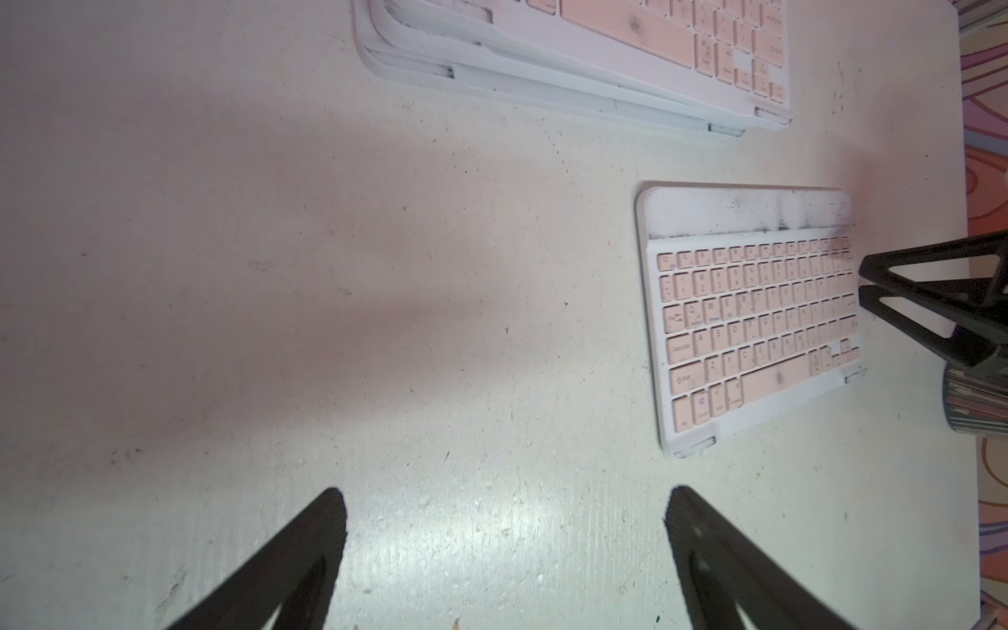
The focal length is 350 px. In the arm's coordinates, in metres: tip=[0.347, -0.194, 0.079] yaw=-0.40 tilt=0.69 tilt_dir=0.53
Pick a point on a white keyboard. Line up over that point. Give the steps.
White keyboard: pixel (751, 296)
Where the gripper would land: (439, 443)
Offset right in the image ≈ 0.218 m
Offset up in the image ≈ 0.069 m
Image right, in the arm's axes = (cos(yaw), sin(yaw)) = (cos(-0.40), sin(-0.40)) = (0.921, -0.389)
Image up, in the arm's axes = (-sin(yaw), cos(yaw)) = (0.389, 0.921)
Move = offset right × image right + offset up × image up = 0.218 × (0.921, -0.389) + 0.069 × (0.389, 0.921) = (0.228, -0.021) m
Goal = tip + move = (0.347, -0.194) + (0.228, -0.021) = (0.575, -0.215) m
Distance to move = √(0.228² + (-0.021)²) = 0.229 m
Lined up before the move (within 0.02 m)? 0.229 ≥ 0.02, so no
